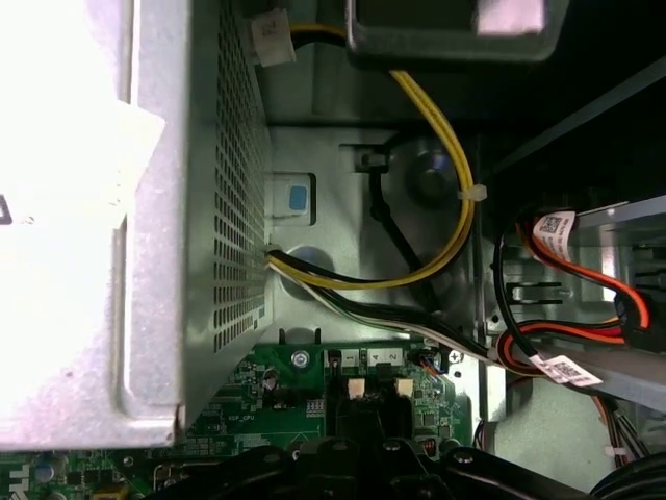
Q: Is it point 606,317 or point 292,15 that's farther from the camera?
A: Point 606,317
Q: Work out how much farther point 298,292 lies from the camera than point 648,323 does.
A: 7.9 centimeters
Q: Point 592,438 and point 241,341: which one is nearer to the camera?
A: Point 241,341
